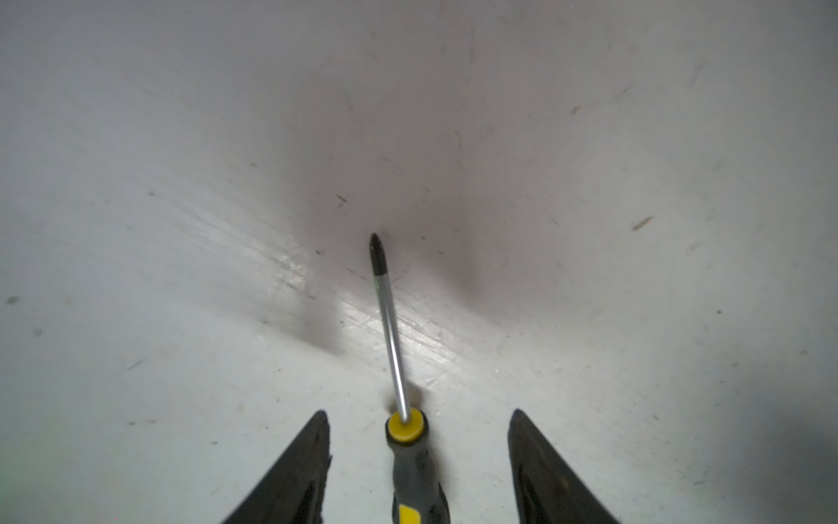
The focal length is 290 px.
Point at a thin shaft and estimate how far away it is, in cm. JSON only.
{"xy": [376, 249], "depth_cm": 9.7}
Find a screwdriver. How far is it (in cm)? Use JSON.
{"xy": [420, 505], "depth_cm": 12.3}
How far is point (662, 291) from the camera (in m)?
0.123
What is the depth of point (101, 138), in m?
0.077
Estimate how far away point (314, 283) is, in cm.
10.1
